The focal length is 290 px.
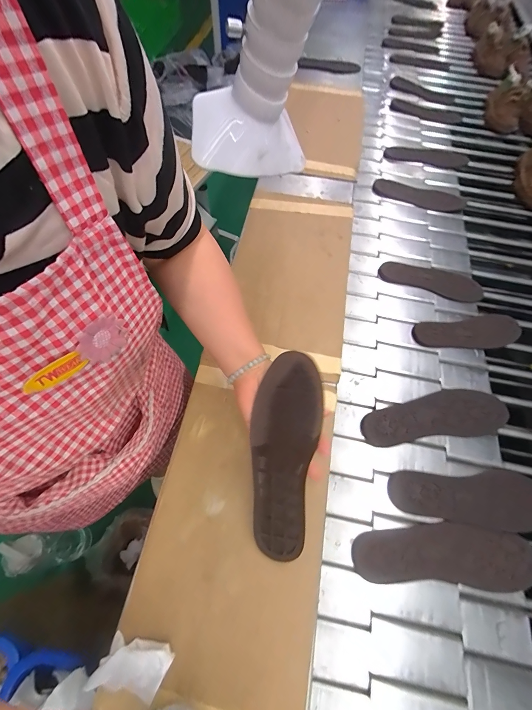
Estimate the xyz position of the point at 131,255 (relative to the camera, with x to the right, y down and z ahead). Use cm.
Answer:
(-10.3, -7.6, 22.4)

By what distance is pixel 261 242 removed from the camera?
68.0 cm

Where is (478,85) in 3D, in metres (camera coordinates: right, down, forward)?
(0.825, -1.044, 1.135)

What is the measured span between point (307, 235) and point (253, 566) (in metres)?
0.633

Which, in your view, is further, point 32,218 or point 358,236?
point 358,236

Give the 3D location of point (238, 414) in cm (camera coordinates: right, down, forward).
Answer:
(-4.5, 9.9, 48.4)

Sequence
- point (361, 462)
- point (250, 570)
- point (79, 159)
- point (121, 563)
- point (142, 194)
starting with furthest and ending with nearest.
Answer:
1. point (121, 563)
2. point (361, 462)
3. point (250, 570)
4. point (142, 194)
5. point (79, 159)

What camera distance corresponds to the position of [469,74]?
1176 millimetres

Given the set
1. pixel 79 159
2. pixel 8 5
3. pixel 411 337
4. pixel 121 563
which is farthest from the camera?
pixel 121 563

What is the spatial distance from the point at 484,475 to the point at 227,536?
0.437 meters

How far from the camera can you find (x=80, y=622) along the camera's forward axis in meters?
0.693

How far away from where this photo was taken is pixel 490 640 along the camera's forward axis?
1.327 feet

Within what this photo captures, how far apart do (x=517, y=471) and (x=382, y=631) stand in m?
0.345

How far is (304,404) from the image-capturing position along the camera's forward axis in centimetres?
35.4

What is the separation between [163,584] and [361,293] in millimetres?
626

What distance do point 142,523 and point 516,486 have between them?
94.0cm

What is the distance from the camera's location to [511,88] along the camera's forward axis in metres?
1.010

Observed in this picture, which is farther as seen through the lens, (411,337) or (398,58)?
(398,58)

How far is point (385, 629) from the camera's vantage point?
406 millimetres

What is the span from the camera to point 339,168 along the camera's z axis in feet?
2.516

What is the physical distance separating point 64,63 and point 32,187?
0.065m

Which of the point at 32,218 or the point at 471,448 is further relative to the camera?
the point at 471,448

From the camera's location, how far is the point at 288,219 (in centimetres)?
68.6
